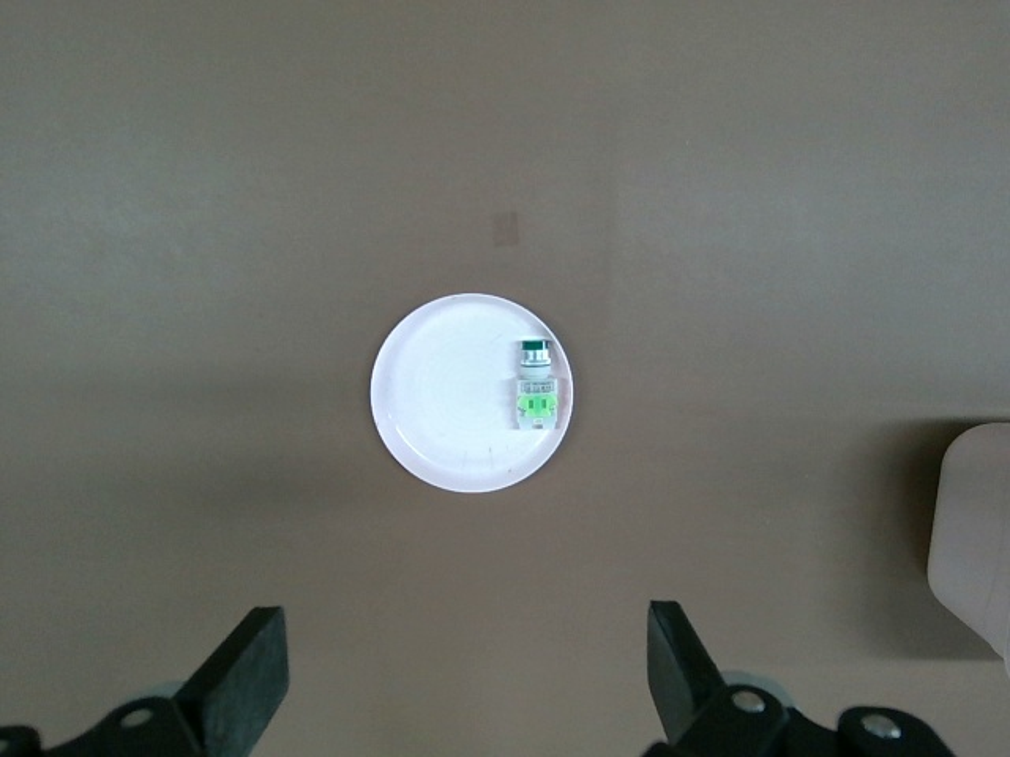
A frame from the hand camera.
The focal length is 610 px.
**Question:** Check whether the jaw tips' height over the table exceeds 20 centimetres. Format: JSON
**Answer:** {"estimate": true}

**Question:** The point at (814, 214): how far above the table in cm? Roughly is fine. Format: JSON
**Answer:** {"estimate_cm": 0}

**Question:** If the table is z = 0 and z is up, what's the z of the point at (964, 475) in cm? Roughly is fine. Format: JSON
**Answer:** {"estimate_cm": 5}

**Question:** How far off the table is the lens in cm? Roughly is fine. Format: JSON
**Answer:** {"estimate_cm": 57}

